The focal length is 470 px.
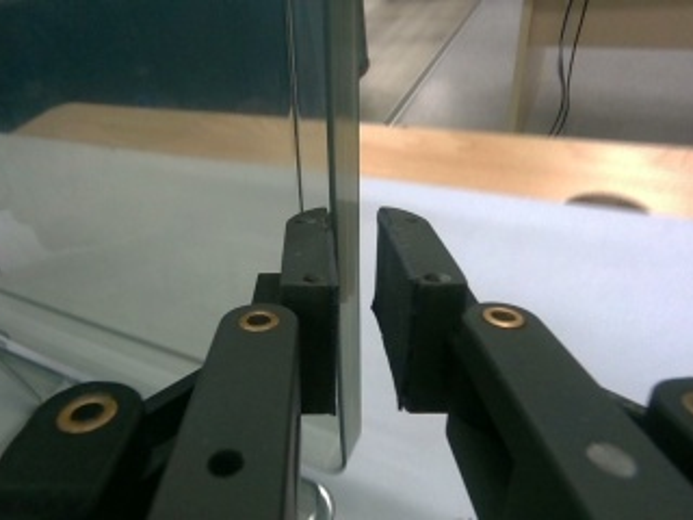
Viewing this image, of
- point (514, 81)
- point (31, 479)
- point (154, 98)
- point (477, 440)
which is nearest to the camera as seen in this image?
point (31, 479)

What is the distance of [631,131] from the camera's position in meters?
1.520

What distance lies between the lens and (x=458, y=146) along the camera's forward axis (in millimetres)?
350

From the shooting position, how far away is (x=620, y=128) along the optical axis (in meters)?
1.534

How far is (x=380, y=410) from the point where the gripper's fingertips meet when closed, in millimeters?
86

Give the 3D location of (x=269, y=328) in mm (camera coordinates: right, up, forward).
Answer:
(-11, -10, 69)

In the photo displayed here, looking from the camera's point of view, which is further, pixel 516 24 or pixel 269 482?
pixel 516 24

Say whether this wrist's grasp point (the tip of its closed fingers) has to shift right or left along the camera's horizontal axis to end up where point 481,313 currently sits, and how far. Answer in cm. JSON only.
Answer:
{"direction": "right", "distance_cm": 1.9}

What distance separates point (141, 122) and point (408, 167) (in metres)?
0.239

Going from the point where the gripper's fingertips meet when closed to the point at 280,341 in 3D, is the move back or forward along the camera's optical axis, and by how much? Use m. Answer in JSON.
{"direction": "back", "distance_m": 0.046}

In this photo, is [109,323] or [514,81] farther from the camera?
[514,81]

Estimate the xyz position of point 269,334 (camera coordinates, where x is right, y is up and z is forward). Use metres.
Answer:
(-0.011, -0.011, 0.068)

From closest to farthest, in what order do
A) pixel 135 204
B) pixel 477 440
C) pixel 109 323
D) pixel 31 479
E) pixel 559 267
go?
pixel 31 479 < pixel 477 440 < pixel 135 204 < pixel 109 323 < pixel 559 267

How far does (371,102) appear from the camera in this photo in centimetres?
195.0

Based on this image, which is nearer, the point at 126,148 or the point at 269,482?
the point at 269,482

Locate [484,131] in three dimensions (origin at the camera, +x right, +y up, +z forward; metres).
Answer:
(0.479, 0.452, 1.678)

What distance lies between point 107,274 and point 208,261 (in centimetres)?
5.4

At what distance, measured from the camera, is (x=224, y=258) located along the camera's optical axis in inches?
5.36

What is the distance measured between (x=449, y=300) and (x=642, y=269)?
0.591 feet

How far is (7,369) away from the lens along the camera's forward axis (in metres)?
0.179

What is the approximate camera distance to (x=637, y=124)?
1.541 metres

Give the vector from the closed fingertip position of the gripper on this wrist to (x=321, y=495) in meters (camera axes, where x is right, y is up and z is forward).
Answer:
(-0.008, -0.049, 0.002)

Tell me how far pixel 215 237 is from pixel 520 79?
4.829ft

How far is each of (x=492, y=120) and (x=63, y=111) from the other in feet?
5.780

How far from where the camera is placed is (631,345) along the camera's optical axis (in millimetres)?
190

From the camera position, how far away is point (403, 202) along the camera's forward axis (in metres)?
0.274

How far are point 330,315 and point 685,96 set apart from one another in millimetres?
1986
